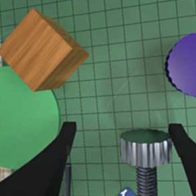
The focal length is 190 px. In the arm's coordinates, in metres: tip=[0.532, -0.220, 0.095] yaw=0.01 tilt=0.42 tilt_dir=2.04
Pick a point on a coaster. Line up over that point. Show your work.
Coaster: pixel (11, 118)
Spot straight below the gripper: (124, 122)
Offset right in the picture ≈ -0.107 m
Offset up in the picture ≈ -0.002 m
Picture right, in the arm's axes = (cos(yaw), sin(yaw)) = (cos(0.01), sin(0.01)) = (1.000, 0.010)
Picture up, in the arm's axes = (-sin(yaw), cos(yaw)) = (-0.010, 1.000)
Move = offset right × picture right + offset up × picture up = -0.107 × (1.000, 0.010) + (-0.002) × (-0.010, 1.000) = (-0.107, -0.003) m
New position = tip + move = (0.532, -0.220) + (-0.107, -0.003) = (0.425, -0.223) m
Distance to move = √((-0.107)² + (-0.003)²) = 0.107 m
Already lined up (within 0.02 m)? 0.107 ≥ 0.02, so no
